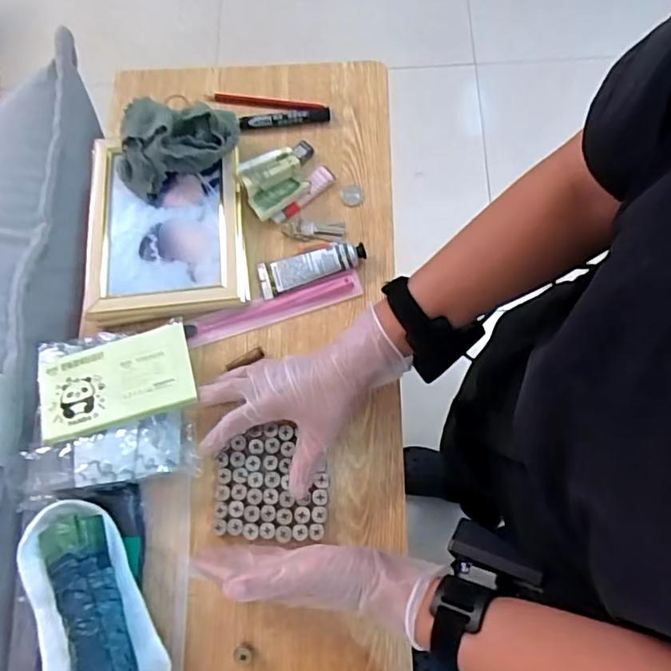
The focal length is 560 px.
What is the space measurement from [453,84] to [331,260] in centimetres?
142.4

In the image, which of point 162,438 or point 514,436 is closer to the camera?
point 514,436

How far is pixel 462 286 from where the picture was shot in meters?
0.428

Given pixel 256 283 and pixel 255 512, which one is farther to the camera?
pixel 256 283

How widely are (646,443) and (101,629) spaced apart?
1.336ft

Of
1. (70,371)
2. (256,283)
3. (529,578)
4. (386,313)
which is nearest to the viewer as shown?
(529,578)

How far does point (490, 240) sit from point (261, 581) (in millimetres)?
300

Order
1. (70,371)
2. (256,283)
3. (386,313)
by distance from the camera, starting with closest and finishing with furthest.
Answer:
(386,313)
(70,371)
(256,283)

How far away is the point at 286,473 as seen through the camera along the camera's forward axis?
505 millimetres

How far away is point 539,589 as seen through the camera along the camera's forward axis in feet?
1.286

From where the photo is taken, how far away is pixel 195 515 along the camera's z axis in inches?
20.08

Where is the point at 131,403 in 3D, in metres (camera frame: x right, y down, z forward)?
(-0.184, 0.061, 0.501)

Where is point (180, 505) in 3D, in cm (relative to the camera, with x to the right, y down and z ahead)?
(-14.2, 15.6, 51.3)

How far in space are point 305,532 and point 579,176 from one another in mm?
357

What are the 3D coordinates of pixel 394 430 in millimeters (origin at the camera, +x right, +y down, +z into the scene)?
(55, 89, 521)

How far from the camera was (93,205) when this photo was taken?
619mm

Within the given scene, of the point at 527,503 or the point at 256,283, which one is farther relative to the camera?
the point at 256,283

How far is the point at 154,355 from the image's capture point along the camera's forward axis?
514 millimetres

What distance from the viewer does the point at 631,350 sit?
28.1 cm

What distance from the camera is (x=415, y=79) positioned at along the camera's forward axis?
169.5 cm

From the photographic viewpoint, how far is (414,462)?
4.281ft

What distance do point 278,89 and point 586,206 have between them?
0.412m

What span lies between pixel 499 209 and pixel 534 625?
11.09 inches
